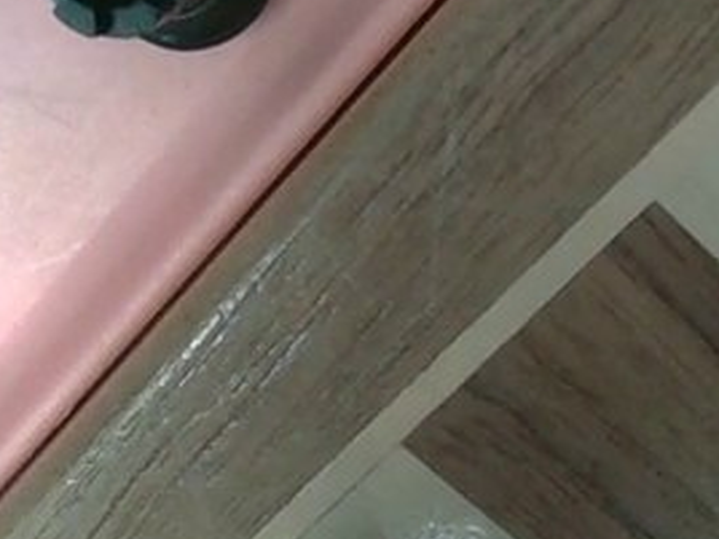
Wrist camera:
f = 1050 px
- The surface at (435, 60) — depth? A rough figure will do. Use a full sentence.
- The depth of the surface at (435, 60) is 81 mm.
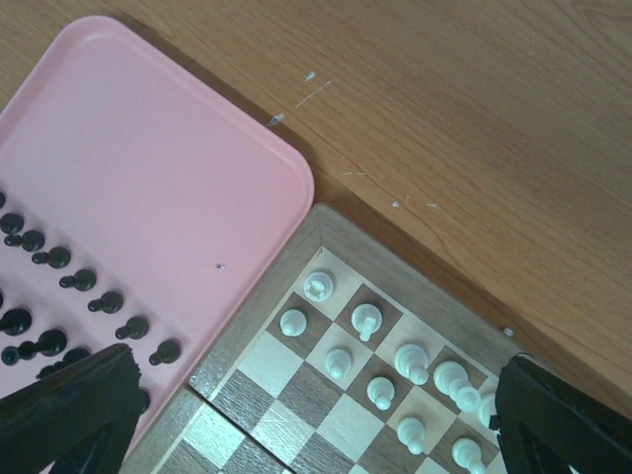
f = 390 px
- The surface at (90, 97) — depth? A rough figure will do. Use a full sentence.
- The depth of the surface at (90, 97) is 279 mm.
